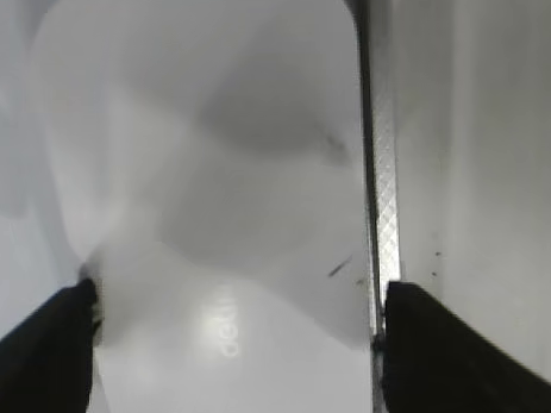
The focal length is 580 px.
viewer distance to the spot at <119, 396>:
132 millimetres
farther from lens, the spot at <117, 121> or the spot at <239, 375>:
the spot at <239, 375>
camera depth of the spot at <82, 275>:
119 millimetres
